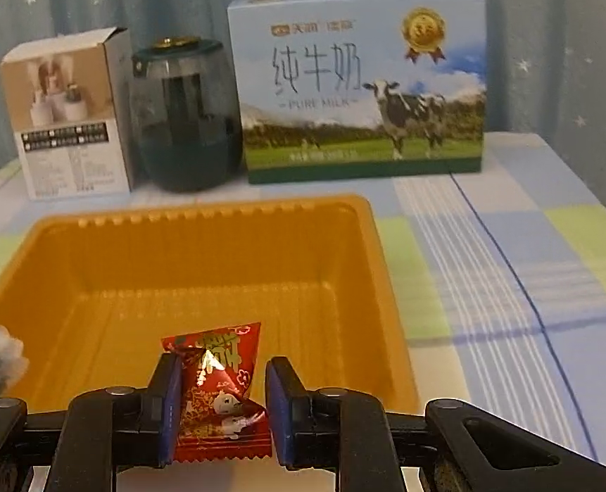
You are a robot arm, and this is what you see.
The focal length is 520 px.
Q: How far from the camera would you say pixel (519, 356) is? (in m) Reply in plain English.
A: Maybe 0.350 meters.
Q: How far is pixel (263, 208) from me, looking through this camera? (in m) Reply in plain English.
A: 0.402 meters or so.
Q: Has pixel (190, 424) got more than 0.2 meters of space between it and the camera?
A: nope
Q: which is nearer, pixel (384, 445) or pixel (476, 73)
Reply in plain English.
A: Pixel (384, 445) is closer.
Q: So which is further, pixel (290, 17) or pixel (189, 212)? Reply in plain English.
A: pixel (290, 17)
